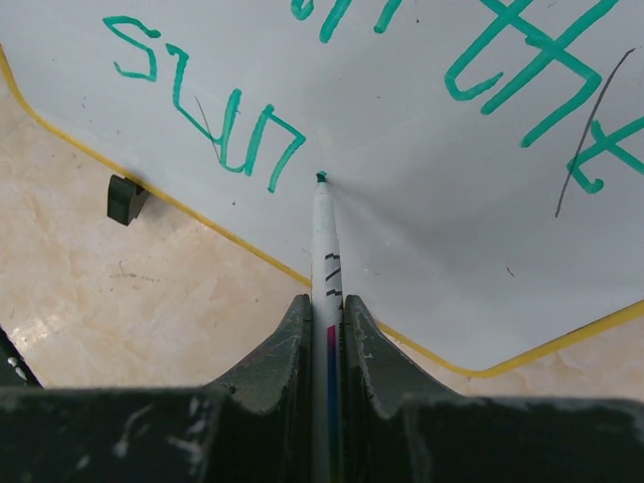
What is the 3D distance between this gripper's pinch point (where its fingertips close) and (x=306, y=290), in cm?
12.7

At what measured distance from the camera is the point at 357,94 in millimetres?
141

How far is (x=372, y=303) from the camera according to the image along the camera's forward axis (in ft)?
0.763

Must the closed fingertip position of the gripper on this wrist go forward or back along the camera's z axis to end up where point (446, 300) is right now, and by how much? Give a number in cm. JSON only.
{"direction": "forward", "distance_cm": 5.2}

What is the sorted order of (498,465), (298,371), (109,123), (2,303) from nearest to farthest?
(498,465)
(298,371)
(109,123)
(2,303)

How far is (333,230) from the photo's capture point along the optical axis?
155mm

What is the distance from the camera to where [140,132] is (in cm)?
21.3

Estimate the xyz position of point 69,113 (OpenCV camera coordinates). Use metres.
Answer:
(-0.129, -0.066, 0.228)

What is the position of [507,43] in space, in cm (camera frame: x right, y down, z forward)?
(4.8, -5.1, 10.9)

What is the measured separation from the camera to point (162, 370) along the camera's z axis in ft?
0.942

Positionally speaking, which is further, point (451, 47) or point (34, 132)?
point (34, 132)

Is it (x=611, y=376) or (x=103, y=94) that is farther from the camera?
(x=611, y=376)

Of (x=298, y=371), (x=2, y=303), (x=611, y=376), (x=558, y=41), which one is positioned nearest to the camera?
(x=298, y=371)

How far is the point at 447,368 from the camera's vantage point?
26.5cm

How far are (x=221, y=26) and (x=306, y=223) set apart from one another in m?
0.091

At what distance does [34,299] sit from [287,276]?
16.6 centimetres

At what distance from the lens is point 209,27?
5.86 inches

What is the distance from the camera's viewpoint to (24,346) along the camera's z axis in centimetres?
29.3

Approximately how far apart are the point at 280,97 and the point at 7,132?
217 millimetres

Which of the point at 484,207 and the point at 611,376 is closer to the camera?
the point at 484,207

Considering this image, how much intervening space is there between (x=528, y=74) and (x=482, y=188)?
0.042 m

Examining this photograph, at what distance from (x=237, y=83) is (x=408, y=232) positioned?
87mm

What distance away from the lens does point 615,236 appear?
134 millimetres

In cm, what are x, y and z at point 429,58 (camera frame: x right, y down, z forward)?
(3.0, -5.2, 12.1)

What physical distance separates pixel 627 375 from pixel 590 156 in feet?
0.712

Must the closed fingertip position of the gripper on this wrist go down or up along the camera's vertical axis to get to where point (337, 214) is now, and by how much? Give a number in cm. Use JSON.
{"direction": "up", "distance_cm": 3.3}

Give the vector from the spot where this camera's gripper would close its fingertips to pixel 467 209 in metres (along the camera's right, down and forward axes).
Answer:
(0.049, -0.033, 0.006)
